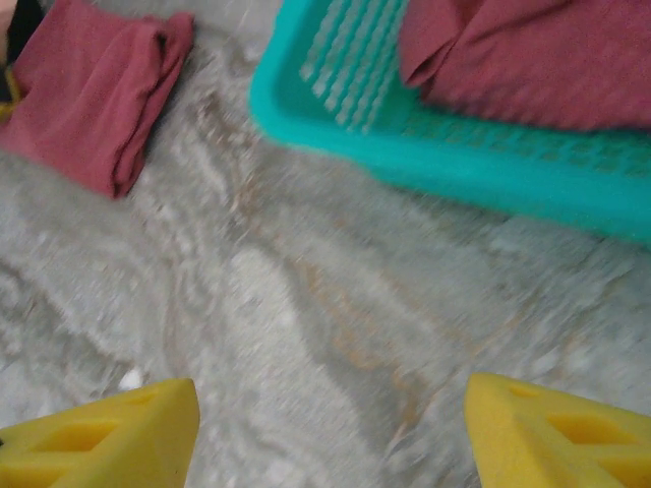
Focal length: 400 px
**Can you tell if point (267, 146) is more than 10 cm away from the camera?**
Yep

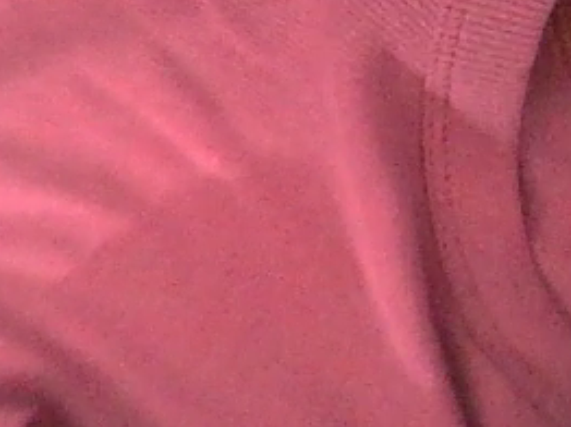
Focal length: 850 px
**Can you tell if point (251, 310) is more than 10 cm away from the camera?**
Yep

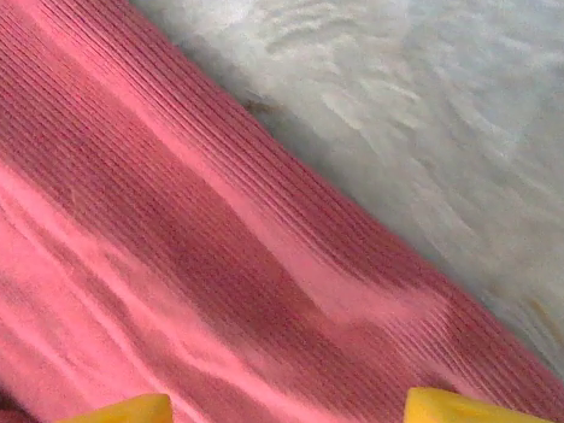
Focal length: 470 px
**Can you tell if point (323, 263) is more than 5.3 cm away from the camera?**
Yep

